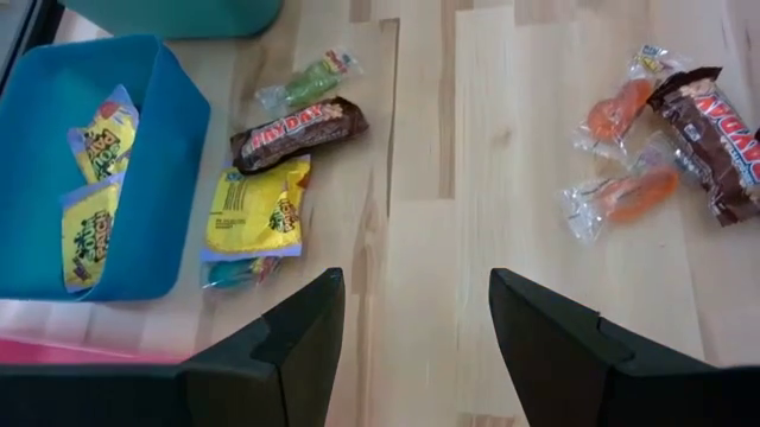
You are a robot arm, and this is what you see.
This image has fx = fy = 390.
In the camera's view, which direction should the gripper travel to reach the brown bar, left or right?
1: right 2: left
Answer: 2
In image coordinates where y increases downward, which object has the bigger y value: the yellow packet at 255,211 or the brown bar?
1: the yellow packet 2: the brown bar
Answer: 1
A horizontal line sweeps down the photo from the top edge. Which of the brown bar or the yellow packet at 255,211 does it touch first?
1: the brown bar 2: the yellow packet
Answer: 1
